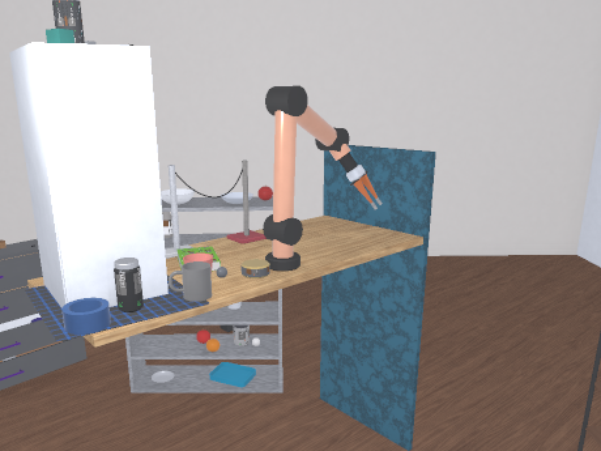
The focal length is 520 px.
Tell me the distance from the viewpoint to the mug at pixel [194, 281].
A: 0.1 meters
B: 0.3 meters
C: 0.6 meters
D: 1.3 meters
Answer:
D
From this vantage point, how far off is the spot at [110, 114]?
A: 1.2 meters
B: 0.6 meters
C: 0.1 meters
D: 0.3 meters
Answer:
A
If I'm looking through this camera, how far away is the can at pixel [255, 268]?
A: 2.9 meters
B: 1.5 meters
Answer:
B
